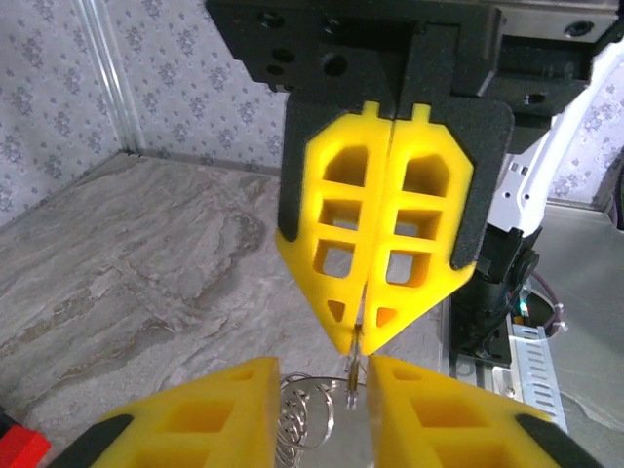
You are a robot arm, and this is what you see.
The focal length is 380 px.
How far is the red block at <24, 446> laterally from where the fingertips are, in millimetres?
269 mm to the left to line up with the red block at <24, 446>.
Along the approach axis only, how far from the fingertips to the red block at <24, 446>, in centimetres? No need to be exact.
About 16 cm along the axis.
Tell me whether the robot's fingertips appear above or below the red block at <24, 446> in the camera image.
The robot's fingertips appear above the red block at <24, 446> in the camera image.
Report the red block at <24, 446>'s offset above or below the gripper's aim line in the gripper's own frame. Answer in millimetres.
The up/down offset of the red block at <24, 446> from the tool axis, in the end effector's frame, is 251 mm down.
